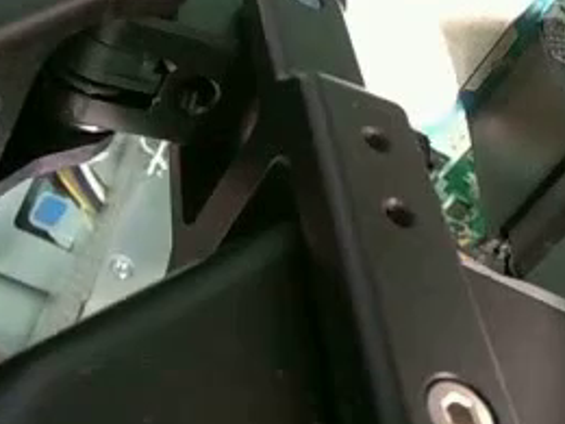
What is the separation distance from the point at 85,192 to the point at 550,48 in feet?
0.52

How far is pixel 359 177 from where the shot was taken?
84mm

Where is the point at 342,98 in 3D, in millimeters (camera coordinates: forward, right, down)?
(94, 7, -12)

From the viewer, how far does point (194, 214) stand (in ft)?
0.37

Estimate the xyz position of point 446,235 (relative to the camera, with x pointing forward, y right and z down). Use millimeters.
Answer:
(85, 16, 2)

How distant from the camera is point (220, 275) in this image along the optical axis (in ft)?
0.26

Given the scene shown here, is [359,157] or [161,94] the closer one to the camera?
[359,157]

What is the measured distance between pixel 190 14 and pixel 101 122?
0.02 meters

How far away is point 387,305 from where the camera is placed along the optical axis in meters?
0.07

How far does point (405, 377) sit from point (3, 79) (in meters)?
0.05

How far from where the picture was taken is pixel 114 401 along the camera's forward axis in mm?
64

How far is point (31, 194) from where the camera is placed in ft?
0.97

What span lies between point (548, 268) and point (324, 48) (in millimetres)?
45

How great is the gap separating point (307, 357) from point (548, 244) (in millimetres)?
64

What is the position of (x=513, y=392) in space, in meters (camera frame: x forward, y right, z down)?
(0.081, 0.022, 0.017)

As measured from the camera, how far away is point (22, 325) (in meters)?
0.32

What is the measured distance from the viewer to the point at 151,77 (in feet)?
0.36

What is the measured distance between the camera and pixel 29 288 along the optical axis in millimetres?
321

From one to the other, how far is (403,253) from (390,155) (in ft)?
0.05
